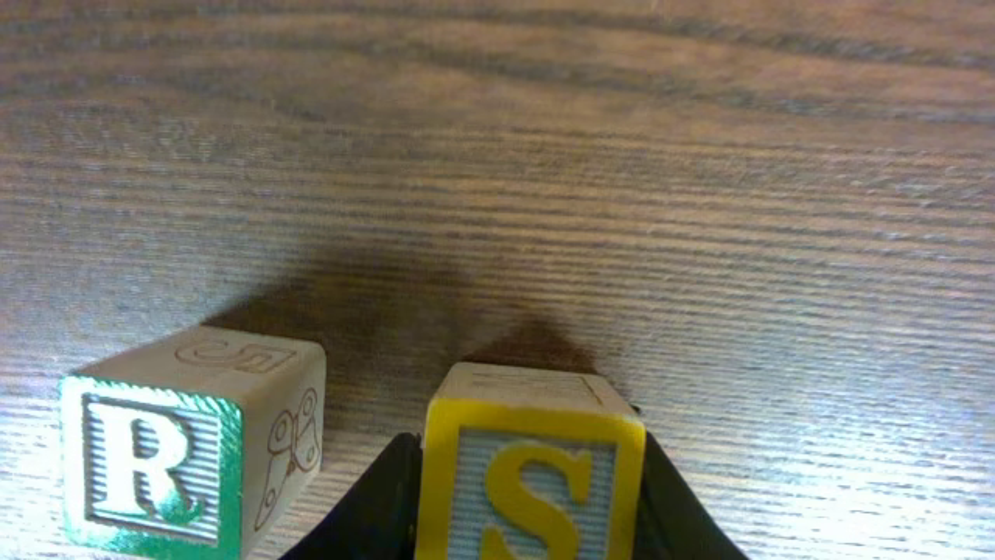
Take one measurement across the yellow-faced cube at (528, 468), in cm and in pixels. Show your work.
True size ≈ 3.0 cm
Edges: (425, 459), (640, 478)
Size in pixels = √((640 - 425)² + (478 - 459)²) = 216 px
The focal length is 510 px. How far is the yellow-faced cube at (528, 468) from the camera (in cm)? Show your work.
Distance from the camera = focal length · true size / size in pixels = 510 · 3.0 / 216 = 7.1 cm
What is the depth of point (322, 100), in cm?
9.7
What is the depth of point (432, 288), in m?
0.10
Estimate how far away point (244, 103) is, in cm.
9.8
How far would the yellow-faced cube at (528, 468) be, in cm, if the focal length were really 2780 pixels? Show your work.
Distance from the camera = focal length · true size / size in pixels = 2780 · 3.0 / 216 = 38.6 cm
